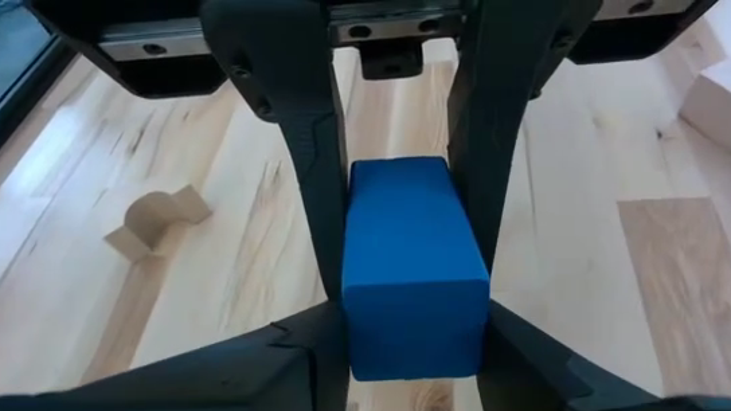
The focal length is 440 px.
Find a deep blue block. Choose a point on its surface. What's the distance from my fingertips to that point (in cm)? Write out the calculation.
Where the fingertips would meet: at (406, 322), depth ≈ 11.0 cm
Deep blue block: at (417, 277), depth ≈ 8.9 cm
Forward = object depth − fingertip depth = 8.9 − 11.0 = -2.1 cm
Right of the fingertips ≈ 0.0 cm
Down from the fingertips ≈ -1.3 cm
Distance = √(forward² + right² + down²) = √((-2.1)² + 0.0² + (-1.3)²) = 2.5 cm
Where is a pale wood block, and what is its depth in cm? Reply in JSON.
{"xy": [720, 108], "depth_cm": 23.6}
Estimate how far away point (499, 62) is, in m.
0.104
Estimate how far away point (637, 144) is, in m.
0.256
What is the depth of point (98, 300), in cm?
26.7
